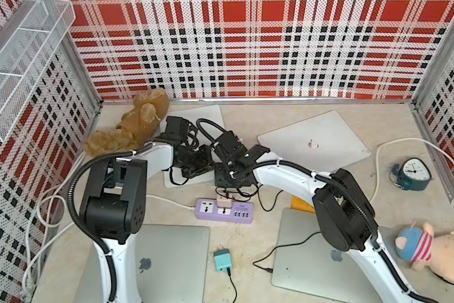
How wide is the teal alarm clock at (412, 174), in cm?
10.1
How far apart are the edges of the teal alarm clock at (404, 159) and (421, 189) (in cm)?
9.5
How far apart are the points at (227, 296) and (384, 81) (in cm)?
89.6
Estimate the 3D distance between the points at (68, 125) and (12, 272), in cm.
45.5
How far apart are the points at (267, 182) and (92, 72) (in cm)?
79.7
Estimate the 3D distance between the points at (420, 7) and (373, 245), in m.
0.738
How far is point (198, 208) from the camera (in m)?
0.944
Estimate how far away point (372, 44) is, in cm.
110.9
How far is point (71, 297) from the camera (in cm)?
81.8
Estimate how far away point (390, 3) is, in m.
0.989
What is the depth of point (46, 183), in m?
0.974
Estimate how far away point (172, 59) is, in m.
1.156
